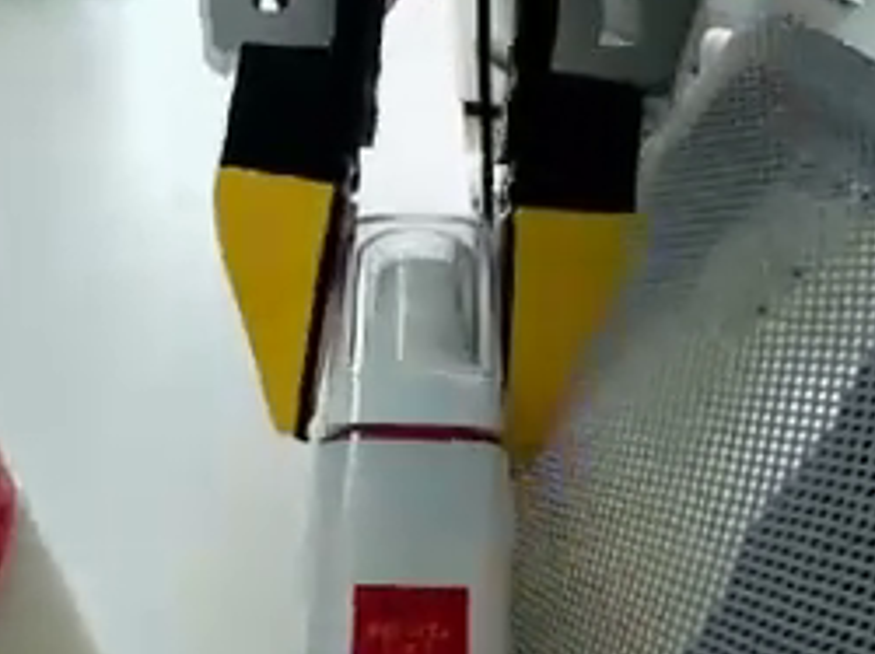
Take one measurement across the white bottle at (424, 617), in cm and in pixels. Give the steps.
Real span: about 2.6 cm
Edge pixels: (310, 613), (506, 621)
Span in the image = sqrt((506 - 310)^2 + (621 - 613)^2) = 196 px
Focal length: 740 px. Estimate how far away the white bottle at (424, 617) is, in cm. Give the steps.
Distance = focal length * real span / span in the image = 740 * 2.6 / 196 = 9.8 cm
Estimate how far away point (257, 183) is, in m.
0.116
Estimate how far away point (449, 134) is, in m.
0.451
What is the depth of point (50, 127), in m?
0.447
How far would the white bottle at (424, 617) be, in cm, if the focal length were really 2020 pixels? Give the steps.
Distance = focal length * real span / span in the image = 2020 * 2.6 / 196 = 26.8 cm
